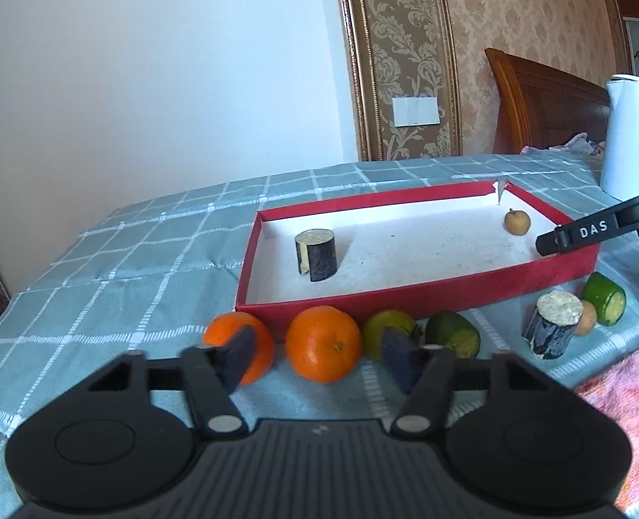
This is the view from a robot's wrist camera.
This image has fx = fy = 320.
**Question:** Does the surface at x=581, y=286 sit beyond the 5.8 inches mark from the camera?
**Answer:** yes

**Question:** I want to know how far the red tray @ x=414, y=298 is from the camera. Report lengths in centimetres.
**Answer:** The red tray @ x=414, y=298 sits about 20.4 centimetres away.

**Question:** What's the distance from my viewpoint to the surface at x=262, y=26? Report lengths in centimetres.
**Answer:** Around 70.3 centimetres.

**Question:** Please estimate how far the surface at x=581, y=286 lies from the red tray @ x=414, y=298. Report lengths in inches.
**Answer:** ~6.5 inches

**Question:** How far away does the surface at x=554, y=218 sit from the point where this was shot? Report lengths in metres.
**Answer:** I'd estimate 0.275 metres.

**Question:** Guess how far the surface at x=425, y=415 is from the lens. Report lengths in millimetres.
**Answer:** Somewhere near 64 millimetres.

